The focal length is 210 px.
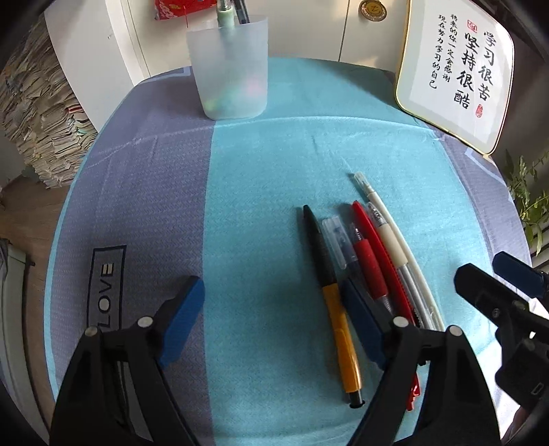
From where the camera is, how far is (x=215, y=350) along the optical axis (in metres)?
0.101

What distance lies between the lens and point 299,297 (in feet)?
0.379

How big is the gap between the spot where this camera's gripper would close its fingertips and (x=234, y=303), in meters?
0.031

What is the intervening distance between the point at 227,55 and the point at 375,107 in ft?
0.563

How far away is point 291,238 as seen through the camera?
0.429 feet

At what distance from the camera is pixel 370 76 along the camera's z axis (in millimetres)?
241

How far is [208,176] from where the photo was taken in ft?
0.494

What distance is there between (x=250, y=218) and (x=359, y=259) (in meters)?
0.074

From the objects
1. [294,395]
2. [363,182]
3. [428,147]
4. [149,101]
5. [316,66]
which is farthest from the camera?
[316,66]

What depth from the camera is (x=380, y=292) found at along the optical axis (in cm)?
10.8

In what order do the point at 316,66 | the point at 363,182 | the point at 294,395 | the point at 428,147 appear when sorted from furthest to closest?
the point at 316,66 > the point at 428,147 > the point at 363,182 > the point at 294,395

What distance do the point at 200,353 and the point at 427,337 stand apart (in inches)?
4.57

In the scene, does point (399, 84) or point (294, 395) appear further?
point (399, 84)

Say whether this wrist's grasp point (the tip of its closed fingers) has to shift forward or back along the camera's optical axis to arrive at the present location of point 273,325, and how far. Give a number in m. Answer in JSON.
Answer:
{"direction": "back", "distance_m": 0.022}

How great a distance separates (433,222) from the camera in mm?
137

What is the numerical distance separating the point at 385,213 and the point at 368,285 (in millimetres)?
52

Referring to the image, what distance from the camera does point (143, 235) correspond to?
12.9 cm

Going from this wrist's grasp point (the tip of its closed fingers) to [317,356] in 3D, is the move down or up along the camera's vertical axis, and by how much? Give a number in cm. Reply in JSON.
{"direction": "down", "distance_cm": 4.0}

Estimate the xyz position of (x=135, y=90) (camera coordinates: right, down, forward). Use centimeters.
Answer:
(-22.4, -21.4, 22.9)

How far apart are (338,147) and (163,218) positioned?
15.0cm

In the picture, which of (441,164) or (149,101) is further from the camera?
(149,101)

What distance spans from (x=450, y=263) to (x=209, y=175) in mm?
202

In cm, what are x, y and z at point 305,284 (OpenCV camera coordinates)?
(1.7, 3.5, 11.8)

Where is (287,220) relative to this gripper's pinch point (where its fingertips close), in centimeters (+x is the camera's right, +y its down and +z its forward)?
(0.8, -3.7, 0.6)

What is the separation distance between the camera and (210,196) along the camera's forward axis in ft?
0.468

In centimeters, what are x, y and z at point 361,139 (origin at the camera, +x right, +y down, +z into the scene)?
(7.9, -7.8, 17.1)

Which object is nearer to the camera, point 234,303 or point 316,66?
point 234,303
